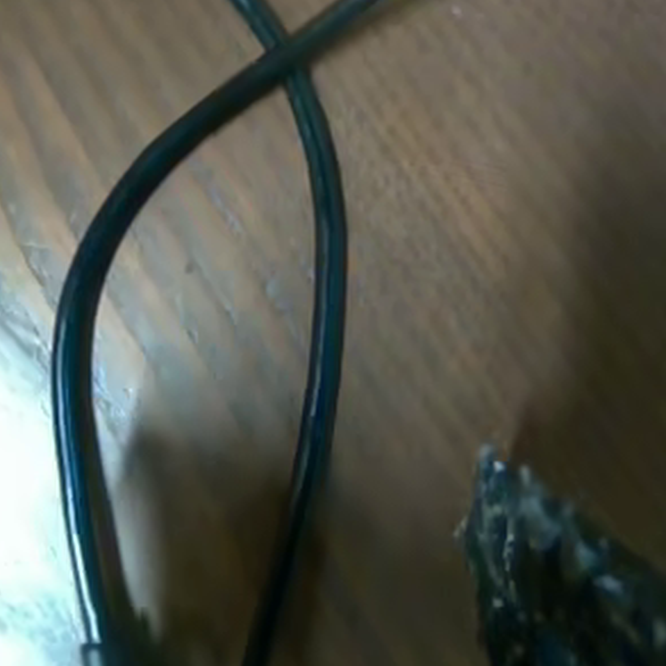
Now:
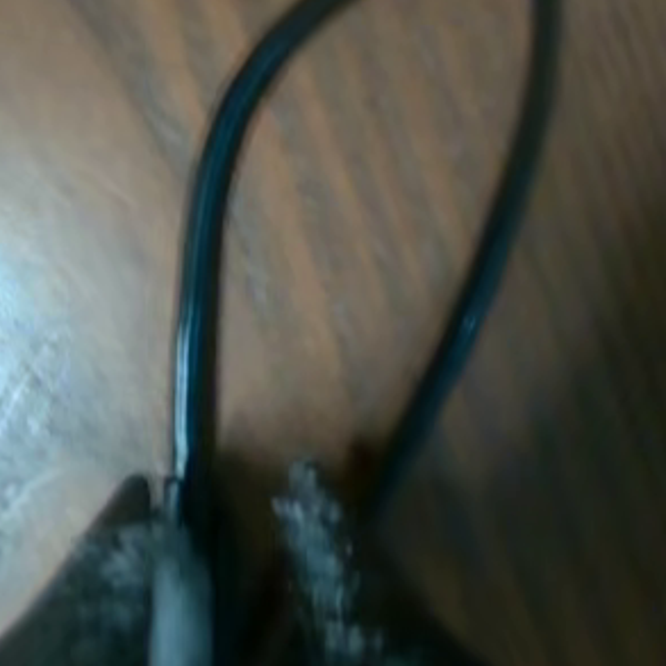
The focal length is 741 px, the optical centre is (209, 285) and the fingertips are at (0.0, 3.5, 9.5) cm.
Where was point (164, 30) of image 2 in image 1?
[5, 250]
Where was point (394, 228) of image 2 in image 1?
[239, 374]
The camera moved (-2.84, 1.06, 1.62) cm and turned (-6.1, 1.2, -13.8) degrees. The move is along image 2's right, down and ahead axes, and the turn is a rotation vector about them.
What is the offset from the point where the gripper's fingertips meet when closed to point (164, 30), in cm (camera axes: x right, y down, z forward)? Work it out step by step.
In image 1: (5, 250)
Lens distortion: small
Without the rotation = (5, 250) rotated by (6.1, -1.2, 13.8) degrees = (9, 120)
Disparity in x = 9 − 164 = -155 px
Pixels from centre = 9 − 209 = -200 px
Depth = (focal length × move right − pixels from centre × move ahead) ÷ disparity = (741 × (-2.84) − (-200) × 1.62) ÷ (-155) = (-2104.44 − (-324)) ÷ (-155) = -1780.44 ÷ (-155) = 11.5 cm
Right of the camera = (x − centre x) × depth ÷ focal length = (164 − 209) × 11.5 ÷ 741 = -0.7 cm
Down from the camera = (y − centre y) × depth ÷ focal length = (30 − 285) × 11.5 ÷ 741 = -4.0 cm
Offset = (right, down, depth) − fingertips = (-0.7, -4.0, 11.5) − (0.0, 3.5, 9.5) = (-0.7, -7.5, 2.0) cm
Would closing now pinch that exact spot? no
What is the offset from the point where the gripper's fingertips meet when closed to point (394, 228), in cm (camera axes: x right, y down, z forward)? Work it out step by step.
In image 1: (239, 374)
Lens distortion: small
Without the rotation = (239, 374) rotated by (6.1, -1.2, 13.8) degrees = (211, 298)
Disparity in x = 211 − 394 = -183 px
Pixels from centre = 211 − 209 = 2 px
Depth = (focal length × move right − pixels from centre × move ahead) ÷ disparity = (741 × (-2.84) − 2 × 1.62) ÷ (-183) = (-2104.44 − 3.24) ÷ (-183) = -2107.68 ÷ (-183) = 11.5 cm
Right of the camera = (x − centre x) × depth ÷ focal length = (394 − 209) × 11.5 ÷ 741 = 2.9 cm
Down from the camera = (y − centre y) × depth ÷ focal length = (228 − 285) × 11.5 ÷ 741 = -0.9 cm
Offset = (right, down, depth) − fingertips = (2.9, -0.9, 11.5) − (0.0, 3.5, 9.5) = (2.9, -4.4, 2.0) cm
Would closing now pinch that exact spot? no
